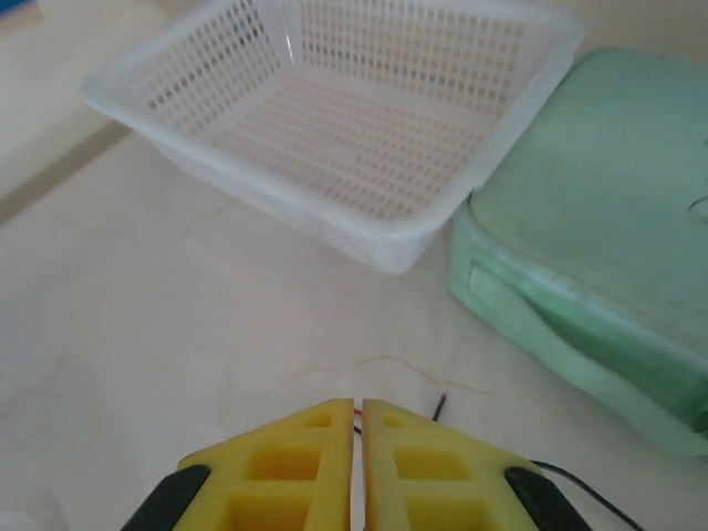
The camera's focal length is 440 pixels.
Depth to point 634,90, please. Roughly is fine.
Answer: 0.29 m.
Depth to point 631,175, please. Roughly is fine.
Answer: 0.25 m.
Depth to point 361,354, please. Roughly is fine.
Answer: 0.30 m.
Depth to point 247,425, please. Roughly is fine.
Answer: 0.29 m.
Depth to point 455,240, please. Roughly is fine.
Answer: 0.27 m.
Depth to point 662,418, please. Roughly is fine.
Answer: 0.21 m.
